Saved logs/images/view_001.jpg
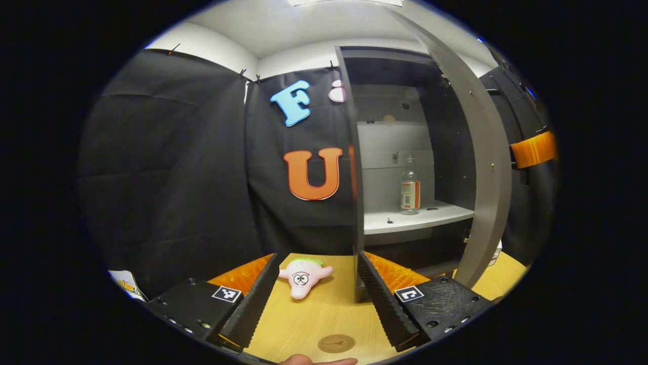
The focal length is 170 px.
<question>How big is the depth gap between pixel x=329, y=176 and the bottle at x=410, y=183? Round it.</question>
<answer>roughly 39 cm</answer>
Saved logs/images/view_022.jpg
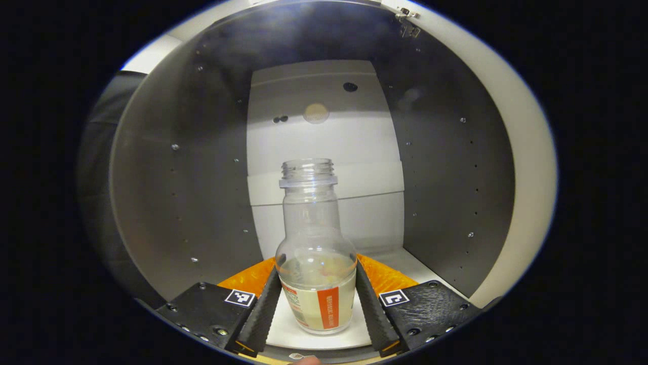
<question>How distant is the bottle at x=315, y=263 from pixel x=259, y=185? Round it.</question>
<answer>roughly 28 cm</answer>
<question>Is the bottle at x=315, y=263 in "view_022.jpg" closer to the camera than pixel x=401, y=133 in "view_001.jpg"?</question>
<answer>yes</answer>
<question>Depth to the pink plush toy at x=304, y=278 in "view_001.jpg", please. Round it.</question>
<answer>roughly 50 cm</answer>
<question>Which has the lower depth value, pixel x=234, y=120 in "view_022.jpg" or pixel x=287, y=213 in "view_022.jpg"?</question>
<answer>pixel x=287, y=213 in "view_022.jpg"</answer>
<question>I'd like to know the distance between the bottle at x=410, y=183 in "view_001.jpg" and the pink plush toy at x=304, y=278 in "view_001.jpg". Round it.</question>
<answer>roughly 51 cm</answer>
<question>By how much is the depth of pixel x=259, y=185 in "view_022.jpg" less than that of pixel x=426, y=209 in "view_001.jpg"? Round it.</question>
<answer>12 cm</answer>
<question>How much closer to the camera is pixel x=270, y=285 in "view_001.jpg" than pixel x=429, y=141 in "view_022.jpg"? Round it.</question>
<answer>10 cm</answer>
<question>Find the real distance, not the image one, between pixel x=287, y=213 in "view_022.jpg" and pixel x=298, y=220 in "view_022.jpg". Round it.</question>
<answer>roughly 1 cm</answer>
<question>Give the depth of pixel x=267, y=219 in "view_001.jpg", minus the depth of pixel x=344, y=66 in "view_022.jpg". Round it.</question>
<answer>54 cm</answer>
